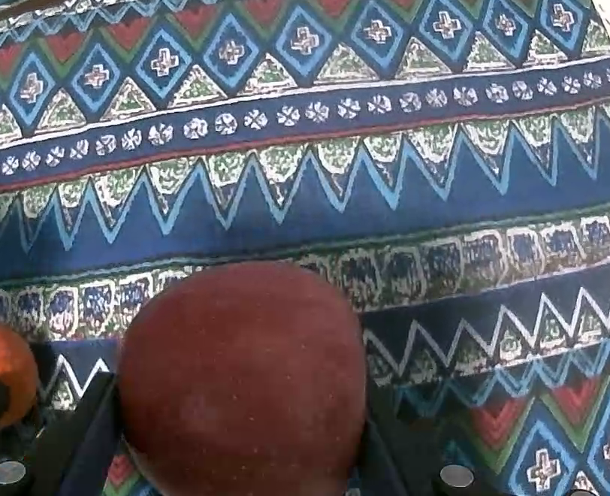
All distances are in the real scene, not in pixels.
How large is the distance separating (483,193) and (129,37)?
0.187 m

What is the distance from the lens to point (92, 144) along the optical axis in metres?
0.202

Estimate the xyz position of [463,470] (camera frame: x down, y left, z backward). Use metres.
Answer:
(0.041, -0.031, -0.077)

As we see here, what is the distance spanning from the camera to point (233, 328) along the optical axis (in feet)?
0.308

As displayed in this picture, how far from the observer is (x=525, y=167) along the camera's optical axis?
0.187 metres

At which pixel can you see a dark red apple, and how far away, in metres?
(242, 391), 0.086 metres

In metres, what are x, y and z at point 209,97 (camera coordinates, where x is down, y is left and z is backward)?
(-0.072, 0.044, -0.208)

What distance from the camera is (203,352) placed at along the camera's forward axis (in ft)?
0.300

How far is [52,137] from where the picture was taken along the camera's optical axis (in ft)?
0.668

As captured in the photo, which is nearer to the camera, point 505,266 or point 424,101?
point 505,266

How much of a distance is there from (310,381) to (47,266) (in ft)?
0.497

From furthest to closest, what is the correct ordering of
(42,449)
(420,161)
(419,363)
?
(420,161) > (419,363) > (42,449)

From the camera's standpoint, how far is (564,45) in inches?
7.84

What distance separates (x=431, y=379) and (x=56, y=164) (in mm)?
193

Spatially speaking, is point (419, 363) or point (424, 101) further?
point (424, 101)

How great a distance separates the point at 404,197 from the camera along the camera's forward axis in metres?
0.189

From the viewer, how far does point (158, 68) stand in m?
0.212

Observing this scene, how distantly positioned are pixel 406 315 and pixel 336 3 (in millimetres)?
156
